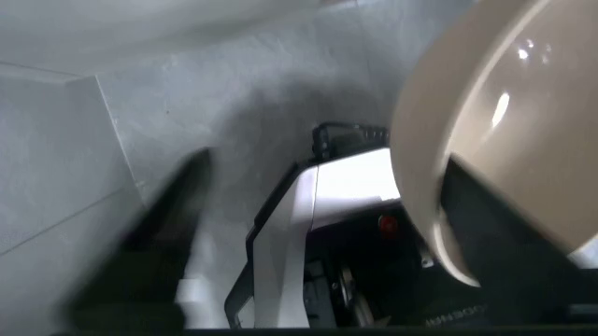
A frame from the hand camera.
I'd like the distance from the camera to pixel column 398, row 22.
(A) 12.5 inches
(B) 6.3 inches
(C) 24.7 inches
(C) 24.7 inches
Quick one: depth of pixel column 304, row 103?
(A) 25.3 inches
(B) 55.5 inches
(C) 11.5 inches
(A) 25.3 inches
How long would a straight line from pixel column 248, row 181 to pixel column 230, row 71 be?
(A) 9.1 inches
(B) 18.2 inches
(A) 9.1 inches
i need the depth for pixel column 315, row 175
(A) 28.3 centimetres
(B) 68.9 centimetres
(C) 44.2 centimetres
(C) 44.2 centimetres
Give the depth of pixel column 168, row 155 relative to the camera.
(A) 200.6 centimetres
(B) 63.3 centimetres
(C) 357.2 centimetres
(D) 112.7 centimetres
(B) 63.3 centimetres
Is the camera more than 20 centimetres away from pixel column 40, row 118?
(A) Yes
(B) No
(A) Yes
